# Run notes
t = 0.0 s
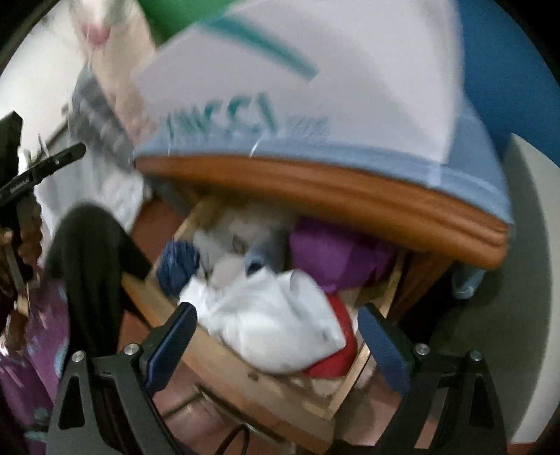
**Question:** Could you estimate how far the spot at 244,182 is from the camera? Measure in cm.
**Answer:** Roughly 15.0 cm.

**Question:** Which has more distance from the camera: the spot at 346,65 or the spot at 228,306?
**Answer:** The spot at 228,306.

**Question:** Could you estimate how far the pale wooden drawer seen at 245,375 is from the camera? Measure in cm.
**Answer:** Roughly 21.6 cm.

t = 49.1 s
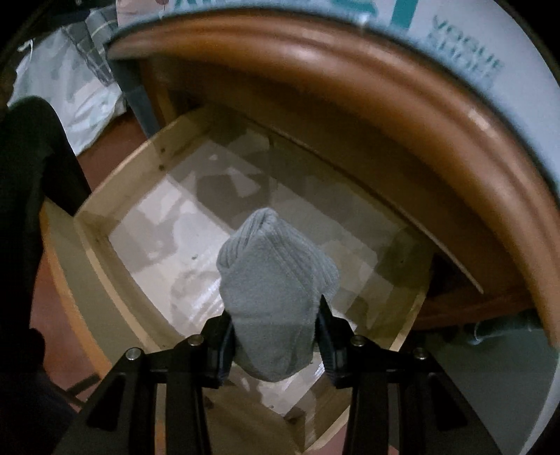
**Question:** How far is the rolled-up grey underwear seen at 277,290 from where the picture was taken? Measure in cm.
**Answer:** Roughly 9.2 cm.

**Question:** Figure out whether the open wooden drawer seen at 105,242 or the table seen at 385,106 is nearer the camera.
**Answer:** The table.

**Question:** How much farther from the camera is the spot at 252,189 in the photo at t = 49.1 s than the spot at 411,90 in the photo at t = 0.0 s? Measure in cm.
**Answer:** 20.9 cm.

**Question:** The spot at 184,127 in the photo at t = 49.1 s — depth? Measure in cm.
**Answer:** Roughly 25.7 cm.

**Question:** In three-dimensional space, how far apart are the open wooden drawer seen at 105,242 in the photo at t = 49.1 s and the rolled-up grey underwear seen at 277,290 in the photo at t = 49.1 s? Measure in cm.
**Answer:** Roughly 27.1 cm.

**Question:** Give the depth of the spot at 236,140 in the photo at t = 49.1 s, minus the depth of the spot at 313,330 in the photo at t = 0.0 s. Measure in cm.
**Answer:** 11.2 cm.

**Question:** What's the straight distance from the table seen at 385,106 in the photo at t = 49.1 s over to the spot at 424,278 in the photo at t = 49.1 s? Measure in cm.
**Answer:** Roughly 18.1 cm.

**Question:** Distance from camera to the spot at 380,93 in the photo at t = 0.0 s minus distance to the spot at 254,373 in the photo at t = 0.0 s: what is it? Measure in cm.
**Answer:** Roughly -14.1 cm.

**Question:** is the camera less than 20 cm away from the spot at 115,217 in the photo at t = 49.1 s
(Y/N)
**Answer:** N.

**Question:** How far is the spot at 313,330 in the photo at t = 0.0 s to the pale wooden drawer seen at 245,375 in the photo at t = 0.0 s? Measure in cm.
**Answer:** Roughly 10.1 cm.

